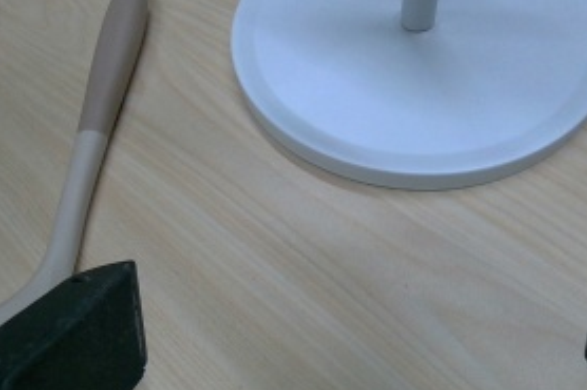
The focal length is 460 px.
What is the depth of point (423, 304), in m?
0.197
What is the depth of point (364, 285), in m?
0.202
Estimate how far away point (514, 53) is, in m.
0.240
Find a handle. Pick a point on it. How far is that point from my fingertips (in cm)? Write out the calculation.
Where the fingertips would meet: at (360, 275), depth ≈ 11.2 cm
Handle: at (121, 34), depth ≈ 25.9 cm
Ahead = object depth - fingertip depth = 25.9 - 11.2 = 14.7 cm
Right of the fingertips ≈ -12.4 cm
Down from the fingertips ≈ -12.8 cm
Straight-line distance = sqrt(ahead^2 + right^2 + down^2) = sqrt(14.7^2 + (-12.4)^2 + (-12.8)^2) = 23.1 cm
